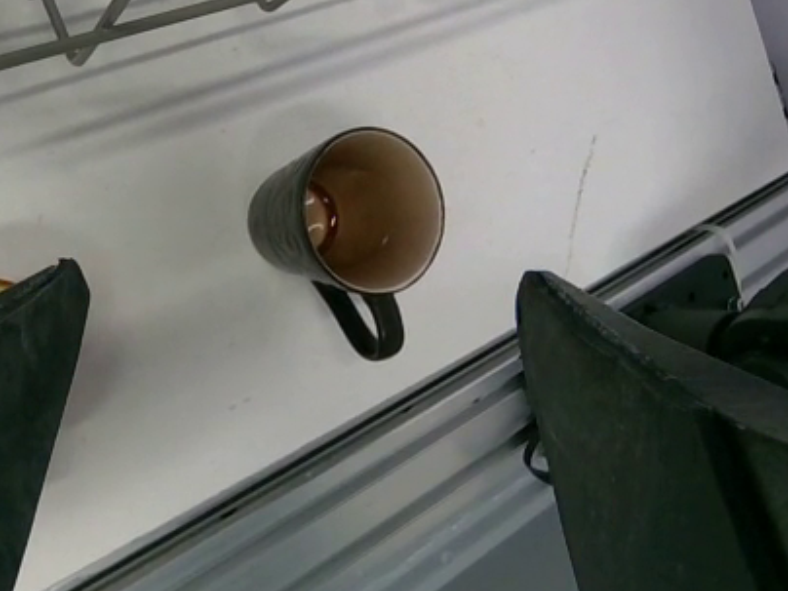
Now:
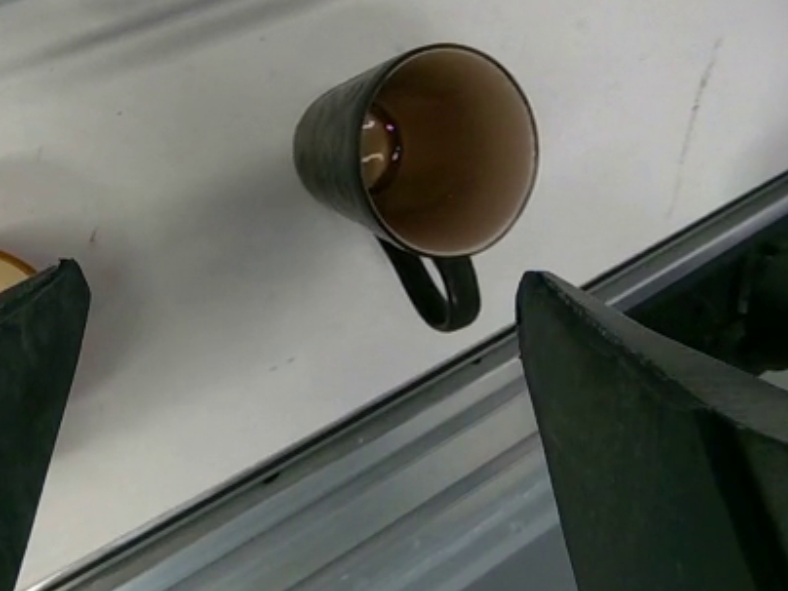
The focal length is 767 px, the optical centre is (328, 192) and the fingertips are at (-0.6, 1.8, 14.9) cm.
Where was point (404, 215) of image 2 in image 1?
[343, 267]
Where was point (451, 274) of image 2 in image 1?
[380, 313]
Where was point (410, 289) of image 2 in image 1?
[347, 331]
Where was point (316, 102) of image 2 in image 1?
[268, 179]
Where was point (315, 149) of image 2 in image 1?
[267, 213]
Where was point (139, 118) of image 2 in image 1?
[122, 192]
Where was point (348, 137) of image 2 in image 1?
[294, 200]
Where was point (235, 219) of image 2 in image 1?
[199, 277]
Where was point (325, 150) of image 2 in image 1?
[275, 213]
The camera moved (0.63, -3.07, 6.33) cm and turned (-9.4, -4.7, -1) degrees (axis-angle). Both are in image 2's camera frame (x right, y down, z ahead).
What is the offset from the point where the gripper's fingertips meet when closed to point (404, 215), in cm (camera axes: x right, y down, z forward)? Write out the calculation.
Match in image 1: (343, 267)
Lens distortion: small
With the camera's turn undone = (343, 267) rotated by (9.4, 4.7, 1) degrees = (406, 142)
Shift in y = 142 - 215 = -73 px
Pixels from centre = 142 - 192 = -50 px
Depth = (focal length · move down - pixels from centre · move ahead) / shift = (767 · (-3.07) - (-50) · 6.33) / (-73) = (-2354.69 - (-316.5)) / (-73) = -2038.19 / (-73) = 27.9 cm
Right of the camera = (x - centre x) · depth / focal length = (404 - 328) · 27.9 / 767 = 2.8 cm
Down from the camera = (y - centre y) · depth / focal length = (215 - 192) · 27.9 / 767 = 0.8 cm
Offset = (right, down, depth) - fingertips = (2.8, 0.8, 27.9) - (-0.6, 1.8, 14.9) = (3.4, -1.0, 13.0) cm
Between the fingers? no
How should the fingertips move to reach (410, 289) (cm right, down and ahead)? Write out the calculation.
Match in image 1: (347, 331)
Lens distortion: small
With the camera's turn undone = (347, 331) rotated by (9.4, 4.7, 1) degrees = (408, 205)
Shift in y = 205 - 289 = -84 px
Pixels from centre = 205 - 192 = 13 px
Depth = (focal length · move down - pixels from centre · move ahead) / shift = (767 · (-3.07) - 13 · 6.33) / (-84) = (-2354.69 - 82.29) / (-84) = -2436.98 / (-84) = 29.0 cm
Right of the camera = (x - centre x) · depth / focal length = (410 - 328) · 29.0 / 767 = 3.1 cm
Down from the camera = (y - centre y) · depth / focal length = (289 - 192) · 29.0 / 767 = 3.7 cm
Offset = (right, down, depth) - fingertips = (3.1, 3.7, 29.0) - (-0.6, 1.8, 14.9) = (3.7, 1.9, 14.1) cm
Between the fingers? no
